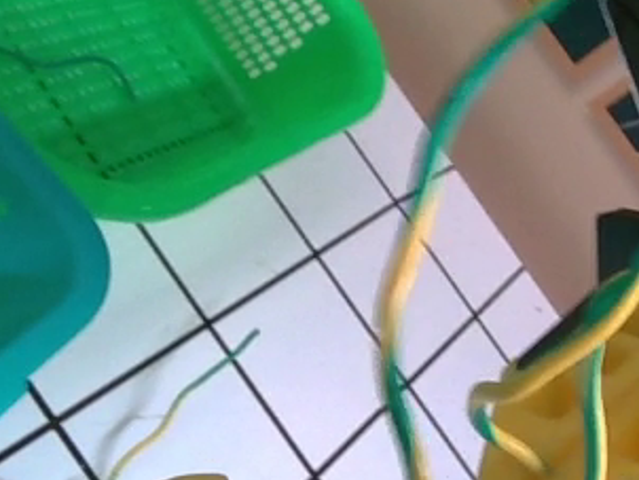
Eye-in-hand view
1. Is it more than 100 cm from the camera to the spot at pixel (489, 163)? Return JSON.
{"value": false}
2. What depth would a depth sensor at the camera report for the spot at pixel (403, 159), in cm? No need to be exact. Return JSON.
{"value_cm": 64}
3. Between the spot at pixel (403, 159) and the spot at pixel (140, 345), how far is it, in cm? No need to be exact. Return JSON.
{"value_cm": 28}
4. Checking: how far is the spot at pixel (521, 297) from my camera right now, in cm? No need to be exact. Return JSON.
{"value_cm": 65}
5. Give me the depth of the spot at pixel (45, 267). I need it in cm. No need to be exact. Return JSON.
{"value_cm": 31}
